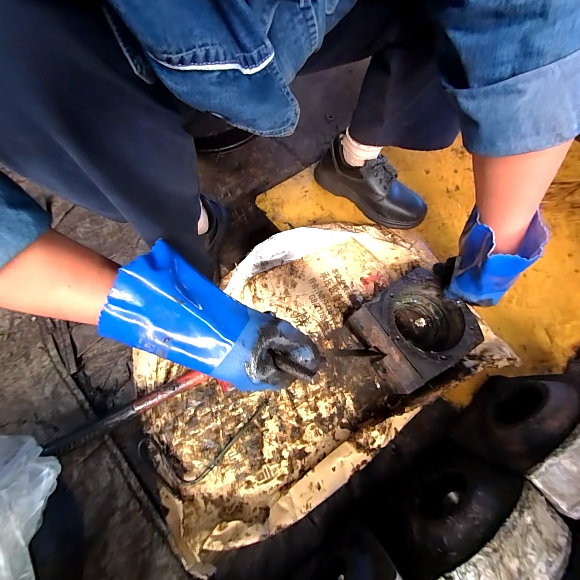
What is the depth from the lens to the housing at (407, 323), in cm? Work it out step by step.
Edges: (374, 368), (467, 307)
Real size across the line of sight ~ 20.0 cm
Size in the image = sqrt((467 - 374)**2 + (368 - 307)**2) = 111 px
Focal length ~ 260 px
Distance from the camera = focal length * real size / size in the image = 260 * 20.0 / 111 = 46.8 cm
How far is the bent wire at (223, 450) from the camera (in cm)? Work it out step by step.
Edges: (138, 443), (266, 406)
Real size across the line of sight ~ 21.6 cm
Size in the image = sqrt((266 - 138)**2 + (443 - 406)**2) = 133 px
Distance from the camera = focal length * real size / size in the image = 260 * 21.6 / 133 = 42.2 cm
